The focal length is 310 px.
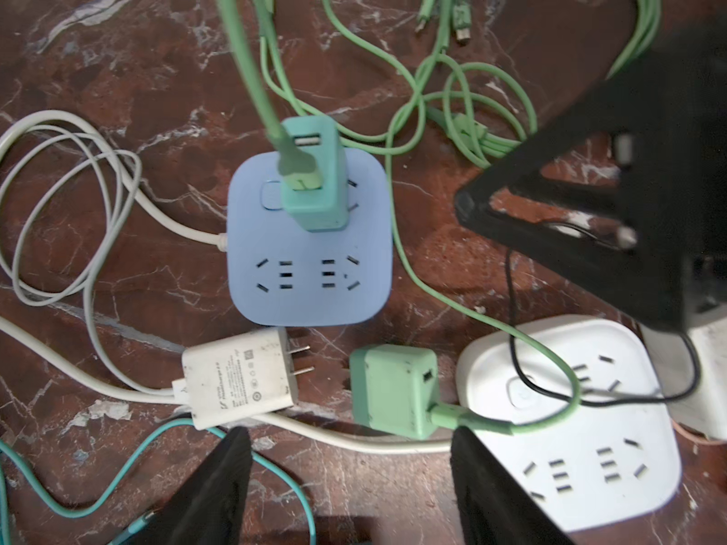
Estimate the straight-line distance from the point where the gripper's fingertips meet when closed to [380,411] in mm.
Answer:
79

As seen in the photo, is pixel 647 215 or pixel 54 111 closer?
pixel 647 215

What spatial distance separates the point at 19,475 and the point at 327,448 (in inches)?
8.92

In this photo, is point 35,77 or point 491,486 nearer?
point 491,486

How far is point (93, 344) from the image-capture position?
20.4 centimetres

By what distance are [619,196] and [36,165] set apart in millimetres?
348

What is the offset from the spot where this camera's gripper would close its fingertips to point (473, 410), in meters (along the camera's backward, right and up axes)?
(-0.079, 0.066, -0.021)

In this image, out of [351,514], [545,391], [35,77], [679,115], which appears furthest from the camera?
[35,77]

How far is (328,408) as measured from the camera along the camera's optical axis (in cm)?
20.4

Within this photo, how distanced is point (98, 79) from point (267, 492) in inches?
12.03

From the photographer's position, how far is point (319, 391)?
8.07 inches

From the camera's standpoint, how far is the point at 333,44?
21.2cm

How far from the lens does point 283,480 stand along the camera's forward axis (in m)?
0.20

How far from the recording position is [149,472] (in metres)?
0.21

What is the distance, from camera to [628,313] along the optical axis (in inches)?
3.52

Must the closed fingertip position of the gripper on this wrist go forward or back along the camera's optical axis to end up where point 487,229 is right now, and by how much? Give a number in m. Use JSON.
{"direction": "forward", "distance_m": 0.032}

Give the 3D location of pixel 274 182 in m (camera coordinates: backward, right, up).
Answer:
(-0.180, -0.054, 0.050)

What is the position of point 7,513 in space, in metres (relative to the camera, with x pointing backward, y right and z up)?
(-0.208, -0.256, -0.162)

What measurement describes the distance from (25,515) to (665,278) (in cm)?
38.0

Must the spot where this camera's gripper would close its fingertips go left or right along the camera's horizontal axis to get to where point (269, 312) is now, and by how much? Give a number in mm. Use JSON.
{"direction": "left", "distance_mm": 50}

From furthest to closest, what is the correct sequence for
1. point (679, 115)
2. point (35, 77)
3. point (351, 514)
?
1. point (35, 77)
2. point (351, 514)
3. point (679, 115)

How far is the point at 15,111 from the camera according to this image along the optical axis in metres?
0.22

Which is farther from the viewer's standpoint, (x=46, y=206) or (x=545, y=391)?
(x=46, y=206)

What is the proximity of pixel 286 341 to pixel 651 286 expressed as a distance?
0.17 metres

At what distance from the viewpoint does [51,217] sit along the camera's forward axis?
8.56 inches

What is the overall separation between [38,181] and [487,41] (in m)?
0.34

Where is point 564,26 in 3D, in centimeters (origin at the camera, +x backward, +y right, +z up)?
(-20.6, 13.1, 15.2)
